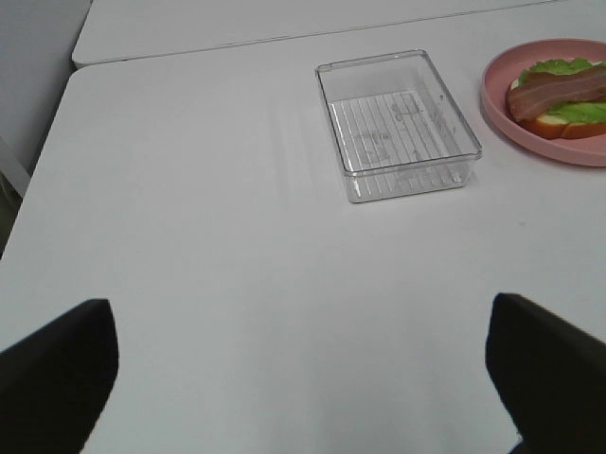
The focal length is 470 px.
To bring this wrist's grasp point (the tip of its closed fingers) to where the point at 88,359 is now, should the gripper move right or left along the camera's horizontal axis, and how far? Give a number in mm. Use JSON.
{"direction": "left", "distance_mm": 48}

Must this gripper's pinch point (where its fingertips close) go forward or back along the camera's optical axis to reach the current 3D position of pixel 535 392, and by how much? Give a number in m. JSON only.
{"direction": "back", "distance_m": 0.020}

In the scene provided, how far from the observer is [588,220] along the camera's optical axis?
0.439 m

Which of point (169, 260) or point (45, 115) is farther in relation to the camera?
point (45, 115)

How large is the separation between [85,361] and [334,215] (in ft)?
1.220

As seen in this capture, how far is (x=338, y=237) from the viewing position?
0.447 m

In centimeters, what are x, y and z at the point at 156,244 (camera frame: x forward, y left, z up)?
(45.8, 14.1, -3.7)

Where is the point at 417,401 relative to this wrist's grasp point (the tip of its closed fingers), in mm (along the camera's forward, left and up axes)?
(220, -84, -110)

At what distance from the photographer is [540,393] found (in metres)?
0.099

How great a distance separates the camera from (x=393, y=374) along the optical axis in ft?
1.167

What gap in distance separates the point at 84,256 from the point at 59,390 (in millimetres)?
394

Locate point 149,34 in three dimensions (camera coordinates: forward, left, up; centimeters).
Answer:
(73.5, 23.7, 26.9)

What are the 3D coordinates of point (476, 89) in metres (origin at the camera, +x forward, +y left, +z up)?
(0.583, -0.218, 0.145)

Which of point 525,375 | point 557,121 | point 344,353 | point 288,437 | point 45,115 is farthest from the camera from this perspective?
point 45,115

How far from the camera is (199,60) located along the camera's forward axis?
0.676 metres

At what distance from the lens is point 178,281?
0.428m

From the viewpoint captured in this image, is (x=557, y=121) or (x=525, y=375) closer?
(x=525, y=375)

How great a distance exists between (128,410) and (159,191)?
22.9 centimetres

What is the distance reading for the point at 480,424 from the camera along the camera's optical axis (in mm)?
328

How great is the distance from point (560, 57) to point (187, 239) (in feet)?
1.640

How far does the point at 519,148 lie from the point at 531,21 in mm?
278

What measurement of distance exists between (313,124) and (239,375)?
1.020ft

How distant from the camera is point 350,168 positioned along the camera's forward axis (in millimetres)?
510

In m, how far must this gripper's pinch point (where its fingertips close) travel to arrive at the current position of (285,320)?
0.280

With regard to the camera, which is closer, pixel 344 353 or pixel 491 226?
pixel 344 353

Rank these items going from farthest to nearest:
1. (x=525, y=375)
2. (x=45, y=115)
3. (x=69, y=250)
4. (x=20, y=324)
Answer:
(x=45, y=115)
(x=69, y=250)
(x=20, y=324)
(x=525, y=375)

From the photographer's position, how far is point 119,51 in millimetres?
707
